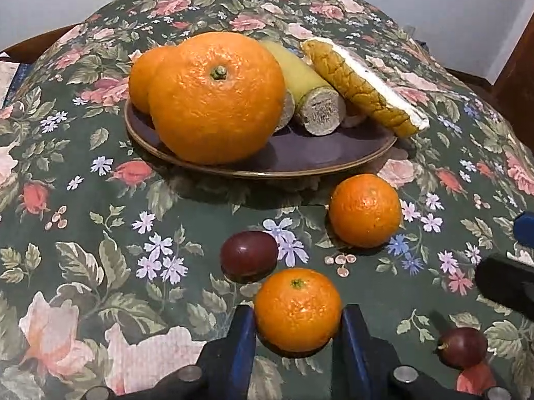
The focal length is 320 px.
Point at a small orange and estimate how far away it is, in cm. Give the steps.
Position in the image: (297, 307)
Opposite edges: (261, 286), (334, 333)
Apparent span = sqrt((334 - 261)^2 + (333 - 286)^2) = 87 px
Real span ≈ 3.2 cm
Distance = focal length * real span / apparent span = 320 * 3.2 / 87 = 11.8 cm
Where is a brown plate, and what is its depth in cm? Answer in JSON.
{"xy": [291, 152], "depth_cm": 18.7}
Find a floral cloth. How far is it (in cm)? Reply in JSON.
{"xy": [54, 261], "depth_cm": 11.3}
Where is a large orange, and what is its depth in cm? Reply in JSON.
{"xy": [217, 96], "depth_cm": 11.8}
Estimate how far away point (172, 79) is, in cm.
11.5
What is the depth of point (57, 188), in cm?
13.6
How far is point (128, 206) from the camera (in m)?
0.146
